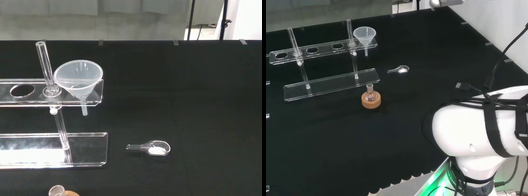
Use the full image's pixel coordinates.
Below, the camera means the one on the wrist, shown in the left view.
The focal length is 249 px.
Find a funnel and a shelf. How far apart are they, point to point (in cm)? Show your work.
Funnel: at (77, 77), depth ~ 50.5 cm
Shelf: at (36, 96), depth ~ 48.5 cm
Gap in the image plane ~ 8.2 cm
Depth gap = 50.5 - 48.5 = 2.0 cm
Straight-line distance = sqrt(gap in the image plane**2 + depth gap**2) = sqrt(8.2**2 + 2.0**2) = 8.4 cm
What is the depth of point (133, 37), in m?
1.54
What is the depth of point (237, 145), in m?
0.64
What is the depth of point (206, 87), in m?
0.82
